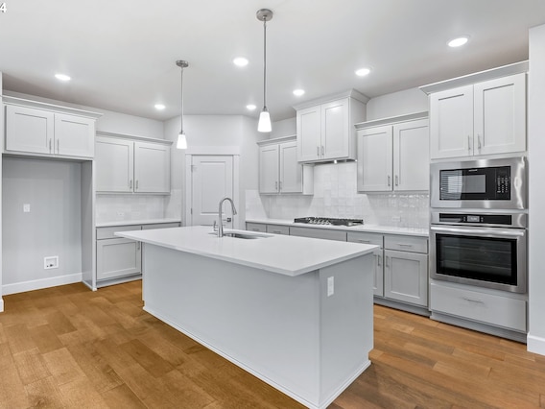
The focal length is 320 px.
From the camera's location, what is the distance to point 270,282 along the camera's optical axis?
2.20 metres

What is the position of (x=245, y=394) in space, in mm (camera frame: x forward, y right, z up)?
(2079, -180, -1247)

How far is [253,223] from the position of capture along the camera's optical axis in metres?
5.10

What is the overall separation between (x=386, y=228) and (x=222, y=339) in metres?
2.26

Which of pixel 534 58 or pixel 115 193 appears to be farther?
pixel 115 193

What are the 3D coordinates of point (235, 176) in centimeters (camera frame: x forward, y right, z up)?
(528, -62, 47)

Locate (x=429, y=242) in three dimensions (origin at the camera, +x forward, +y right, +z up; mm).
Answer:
(3310, 1635, -395)

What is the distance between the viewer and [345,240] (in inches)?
154

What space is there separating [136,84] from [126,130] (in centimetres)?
163

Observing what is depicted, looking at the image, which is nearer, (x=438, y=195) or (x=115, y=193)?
(x=438, y=195)

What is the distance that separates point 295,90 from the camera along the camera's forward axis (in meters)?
4.14

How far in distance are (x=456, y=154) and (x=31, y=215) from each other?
17.5 feet

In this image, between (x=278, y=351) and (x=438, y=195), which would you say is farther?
(x=438, y=195)

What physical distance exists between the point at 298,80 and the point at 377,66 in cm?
89

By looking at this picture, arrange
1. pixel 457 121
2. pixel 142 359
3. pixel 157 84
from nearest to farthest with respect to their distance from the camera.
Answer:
pixel 142 359, pixel 457 121, pixel 157 84

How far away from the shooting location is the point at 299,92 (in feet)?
13.8

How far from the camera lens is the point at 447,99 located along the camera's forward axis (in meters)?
3.17

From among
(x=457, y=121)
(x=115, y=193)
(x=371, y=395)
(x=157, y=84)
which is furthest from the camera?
(x=115, y=193)

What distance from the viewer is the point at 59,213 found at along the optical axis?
15.0ft

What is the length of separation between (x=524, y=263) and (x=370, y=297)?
144cm

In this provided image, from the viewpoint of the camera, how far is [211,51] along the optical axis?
305 cm

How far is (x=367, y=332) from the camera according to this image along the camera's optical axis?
2421mm

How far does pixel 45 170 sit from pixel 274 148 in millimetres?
3372
